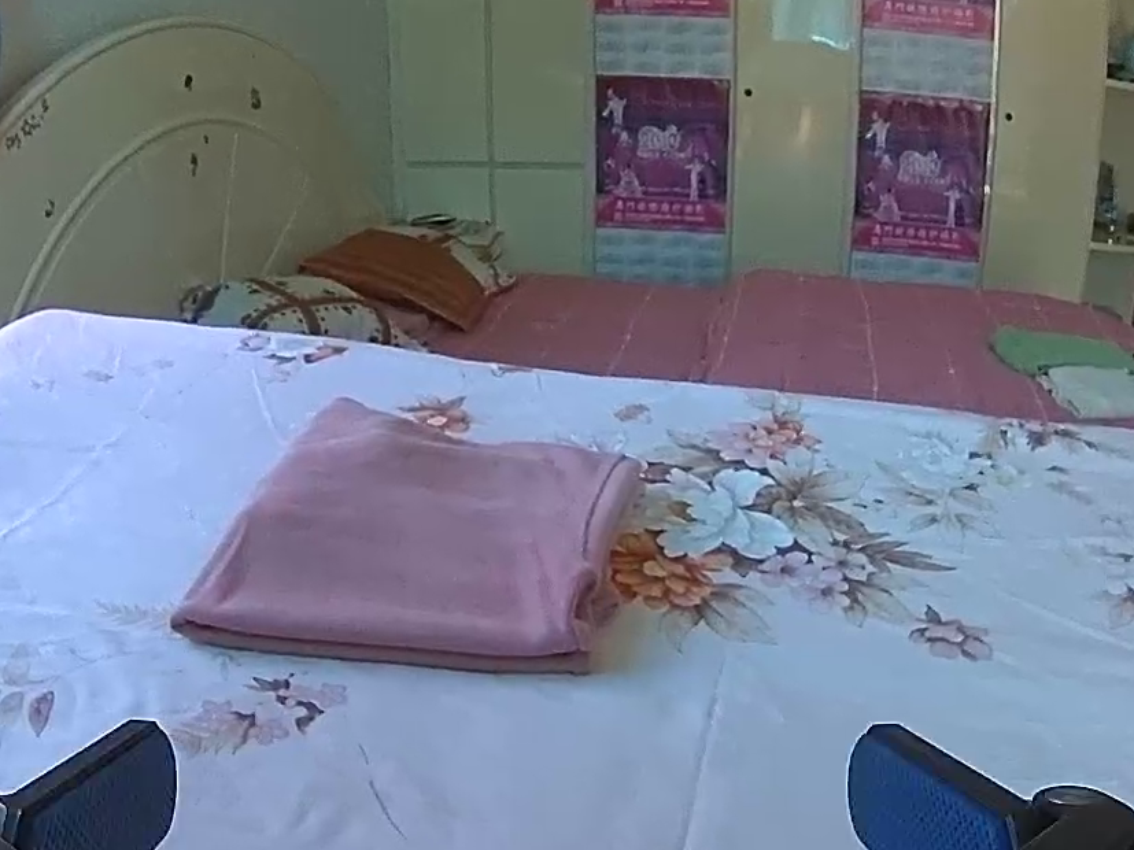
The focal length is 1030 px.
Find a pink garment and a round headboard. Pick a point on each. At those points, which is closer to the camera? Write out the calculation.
Pink garment: pixel (390, 542), depth ≈ 64.8 cm
Round headboard: pixel (169, 158), depth ≈ 174.3 cm
Compare the depths: 64.8 < 174.3
Answer: pink garment
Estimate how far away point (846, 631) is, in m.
0.579
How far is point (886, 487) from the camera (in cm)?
74.7
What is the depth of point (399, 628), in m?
0.580
